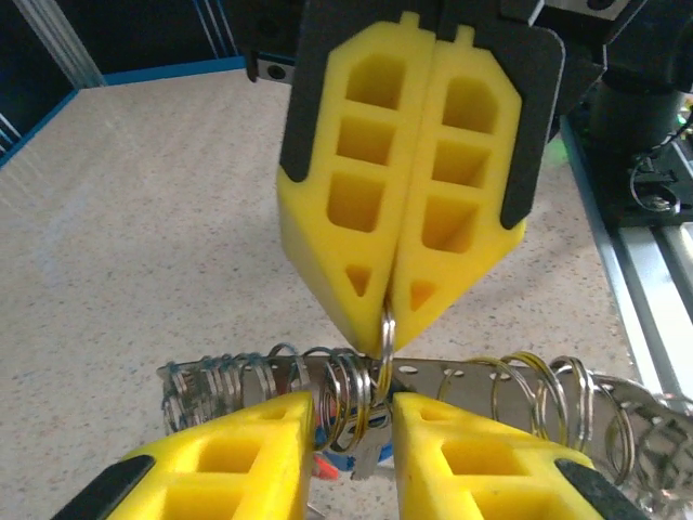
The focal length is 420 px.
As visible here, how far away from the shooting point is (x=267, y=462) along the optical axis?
0.209 ft

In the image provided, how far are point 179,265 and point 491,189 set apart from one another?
0.351 meters

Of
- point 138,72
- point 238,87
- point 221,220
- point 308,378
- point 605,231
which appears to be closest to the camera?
point 308,378

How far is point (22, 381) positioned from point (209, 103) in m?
0.407

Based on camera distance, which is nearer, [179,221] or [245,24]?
[245,24]

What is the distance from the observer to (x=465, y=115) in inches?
3.48

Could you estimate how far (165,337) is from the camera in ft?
1.093

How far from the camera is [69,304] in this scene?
0.377 meters

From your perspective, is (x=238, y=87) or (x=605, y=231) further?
(x=238, y=87)

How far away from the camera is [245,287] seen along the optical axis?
0.351 metres

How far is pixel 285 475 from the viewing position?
0.205 feet

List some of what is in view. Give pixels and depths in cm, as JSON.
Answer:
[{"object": "keys", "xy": [344, 464], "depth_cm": 10.9}, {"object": "flat perforated metal strip", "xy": [476, 379], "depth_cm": 10.2}]

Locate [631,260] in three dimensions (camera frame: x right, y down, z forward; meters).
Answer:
(0.205, 0.001, 0.300)

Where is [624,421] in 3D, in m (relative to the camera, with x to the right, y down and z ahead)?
(0.066, 0.038, 0.098)

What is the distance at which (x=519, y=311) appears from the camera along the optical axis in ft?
0.955

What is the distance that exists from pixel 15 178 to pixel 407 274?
25.68 inches

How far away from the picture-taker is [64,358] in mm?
338
